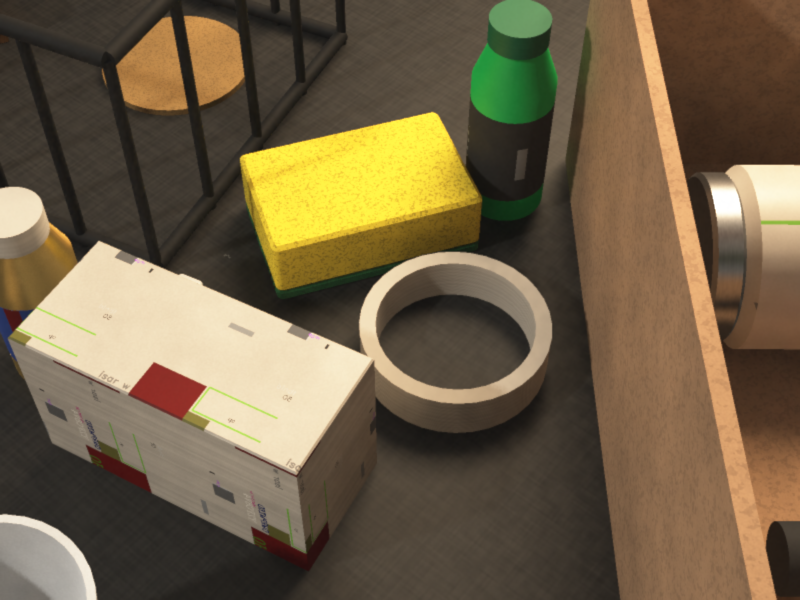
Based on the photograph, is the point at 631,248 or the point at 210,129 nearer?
the point at 631,248

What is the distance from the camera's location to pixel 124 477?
52.0cm

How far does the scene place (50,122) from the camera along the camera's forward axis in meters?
0.545

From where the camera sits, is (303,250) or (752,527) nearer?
(752,527)

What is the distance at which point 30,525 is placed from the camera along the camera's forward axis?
1.325ft

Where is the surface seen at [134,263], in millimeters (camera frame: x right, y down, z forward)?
(-114, -16, 497)

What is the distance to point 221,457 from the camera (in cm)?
45.3

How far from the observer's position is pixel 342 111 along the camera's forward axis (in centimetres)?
68.0

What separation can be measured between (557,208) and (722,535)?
320mm

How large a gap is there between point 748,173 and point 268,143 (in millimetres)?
273

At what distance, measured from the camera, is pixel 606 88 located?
524mm

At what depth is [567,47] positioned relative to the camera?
0.718m

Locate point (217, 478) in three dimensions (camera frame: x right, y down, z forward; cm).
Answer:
(-7.4, 7.2, 47.0)

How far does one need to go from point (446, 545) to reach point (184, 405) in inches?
5.24

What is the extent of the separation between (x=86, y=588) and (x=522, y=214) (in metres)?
0.324

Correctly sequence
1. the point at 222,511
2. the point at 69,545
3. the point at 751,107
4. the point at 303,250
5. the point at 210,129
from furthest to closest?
the point at 210,129
the point at 751,107
the point at 303,250
the point at 222,511
the point at 69,545

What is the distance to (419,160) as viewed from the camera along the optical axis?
59.8 centimetres

